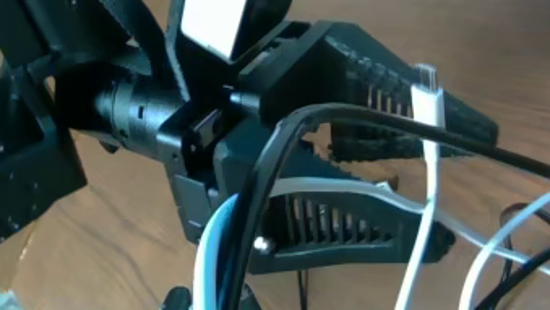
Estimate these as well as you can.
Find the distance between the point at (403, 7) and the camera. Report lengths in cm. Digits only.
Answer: 56.5
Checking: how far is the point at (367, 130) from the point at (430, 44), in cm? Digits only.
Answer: 31.6
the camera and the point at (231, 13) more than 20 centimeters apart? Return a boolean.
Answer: false
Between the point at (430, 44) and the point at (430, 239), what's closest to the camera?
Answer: point at (430, 239)
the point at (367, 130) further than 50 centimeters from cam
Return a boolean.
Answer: false
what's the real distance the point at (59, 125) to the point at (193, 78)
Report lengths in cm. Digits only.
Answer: 8.7
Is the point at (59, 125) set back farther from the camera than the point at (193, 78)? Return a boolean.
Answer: true
